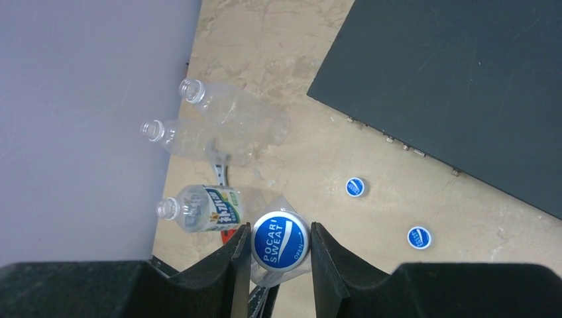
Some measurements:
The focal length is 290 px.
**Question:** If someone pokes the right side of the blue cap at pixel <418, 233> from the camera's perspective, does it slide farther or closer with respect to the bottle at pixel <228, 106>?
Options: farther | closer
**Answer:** closer

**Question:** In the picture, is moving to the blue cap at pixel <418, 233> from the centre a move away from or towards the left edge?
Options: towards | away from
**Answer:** away from

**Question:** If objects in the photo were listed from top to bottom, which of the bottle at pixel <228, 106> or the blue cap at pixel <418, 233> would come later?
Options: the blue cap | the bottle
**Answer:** the blue cap

